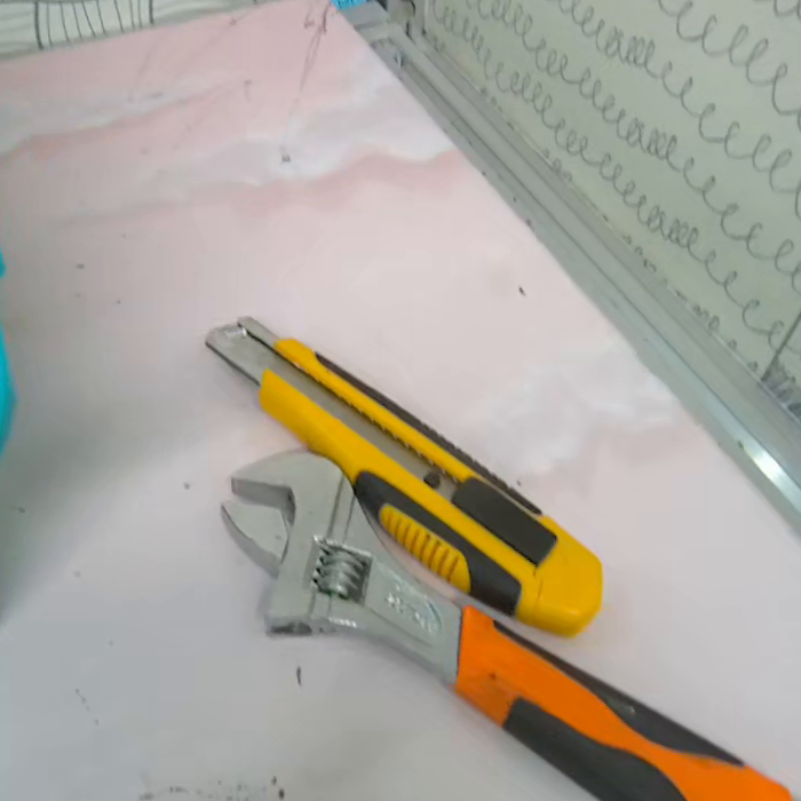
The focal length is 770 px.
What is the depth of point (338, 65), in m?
0.42
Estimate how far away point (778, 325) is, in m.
0.34
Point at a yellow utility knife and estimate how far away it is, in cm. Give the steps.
Pixel: (459, 518)
Opposite edges: (209, 333), (590, 619)
Size in pixels = √((590 − 209)² + (619 − 333)²) = 476 px
Actual size ≈ 16.0 cm
Distance from the camera = focal length × actual size / size in pixels = 770 × 16.0 / 476 = 25.9 cm
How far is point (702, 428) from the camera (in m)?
0.28
